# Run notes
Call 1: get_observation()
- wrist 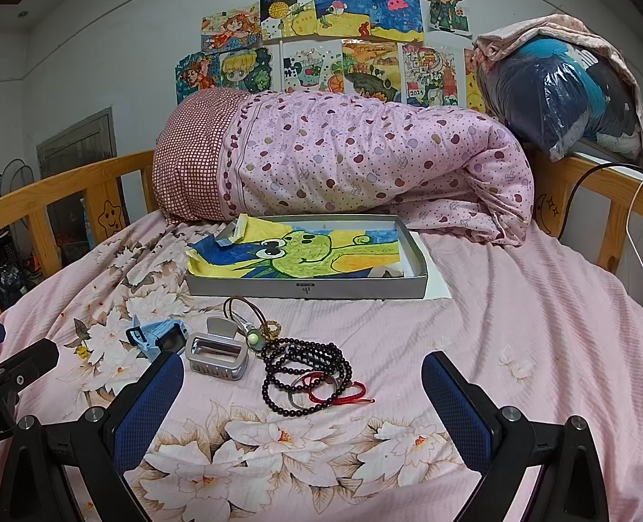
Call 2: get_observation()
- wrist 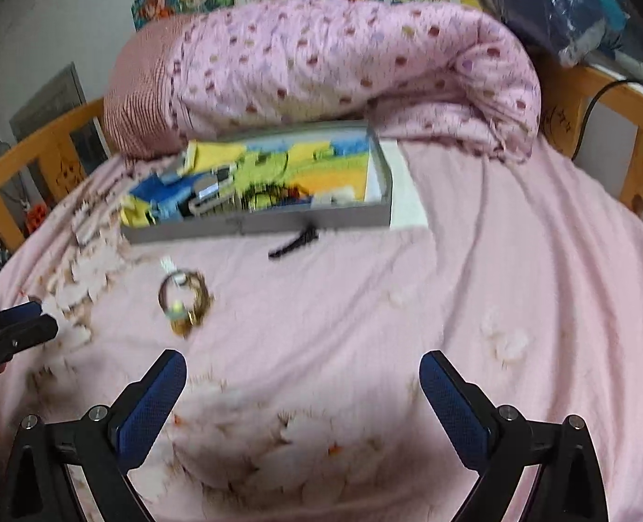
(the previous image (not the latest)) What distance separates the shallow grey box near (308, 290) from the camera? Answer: 37.2 centimeters.
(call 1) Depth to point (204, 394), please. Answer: 22.8 centimeters.
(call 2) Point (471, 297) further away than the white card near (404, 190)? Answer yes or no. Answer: No.
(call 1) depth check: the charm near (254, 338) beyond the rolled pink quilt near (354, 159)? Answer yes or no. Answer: No.
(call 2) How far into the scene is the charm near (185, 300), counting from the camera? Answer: 24.6 centimeters.
